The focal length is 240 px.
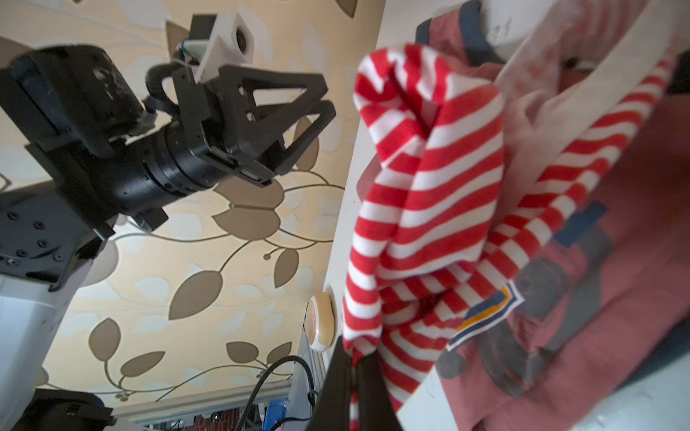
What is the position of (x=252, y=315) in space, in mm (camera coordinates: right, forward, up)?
(-258, 653, -260)

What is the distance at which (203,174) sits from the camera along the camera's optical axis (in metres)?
0.201

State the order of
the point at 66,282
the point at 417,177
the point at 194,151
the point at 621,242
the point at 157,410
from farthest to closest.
the point at 157,410, the point at 66,282, the point at 194,151, the point at 621,242, the point at 417,177

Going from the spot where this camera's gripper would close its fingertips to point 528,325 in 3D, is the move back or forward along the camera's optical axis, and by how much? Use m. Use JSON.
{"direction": "forward", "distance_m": 0.055}

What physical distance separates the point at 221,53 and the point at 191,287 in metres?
0.523

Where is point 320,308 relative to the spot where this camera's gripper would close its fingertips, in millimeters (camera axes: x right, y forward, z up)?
(-59, 404, -135)

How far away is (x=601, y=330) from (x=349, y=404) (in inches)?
5.58

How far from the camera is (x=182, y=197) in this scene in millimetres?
216

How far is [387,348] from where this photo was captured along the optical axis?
8.7cm

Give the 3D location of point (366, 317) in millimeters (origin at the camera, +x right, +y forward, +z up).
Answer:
(6, 78, -32)

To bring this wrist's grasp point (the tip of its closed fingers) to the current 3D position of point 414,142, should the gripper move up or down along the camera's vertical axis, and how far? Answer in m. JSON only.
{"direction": "up", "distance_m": 0.070}

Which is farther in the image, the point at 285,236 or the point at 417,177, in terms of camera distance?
the point at 285,236

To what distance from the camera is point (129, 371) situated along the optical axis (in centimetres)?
59.7

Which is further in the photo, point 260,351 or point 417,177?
point 260,351

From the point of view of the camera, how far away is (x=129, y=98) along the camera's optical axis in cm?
20.2

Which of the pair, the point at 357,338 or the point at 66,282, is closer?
the point at 357,338

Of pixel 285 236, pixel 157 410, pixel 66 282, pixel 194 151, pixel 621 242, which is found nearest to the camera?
pixel 621 242

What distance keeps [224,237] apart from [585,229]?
1.919 ft

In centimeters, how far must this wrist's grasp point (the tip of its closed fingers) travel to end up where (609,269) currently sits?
13.4

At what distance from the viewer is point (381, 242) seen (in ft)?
0.253

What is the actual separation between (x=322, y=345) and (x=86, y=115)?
463mm

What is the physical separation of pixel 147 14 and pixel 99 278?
47.2 cm

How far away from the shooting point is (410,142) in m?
0.072

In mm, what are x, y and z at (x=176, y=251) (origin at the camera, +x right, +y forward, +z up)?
(-371, 521, -78)

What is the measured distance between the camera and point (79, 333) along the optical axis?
0.522 metres

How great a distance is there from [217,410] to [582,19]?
1.021 m

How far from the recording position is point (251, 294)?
2.054 feet
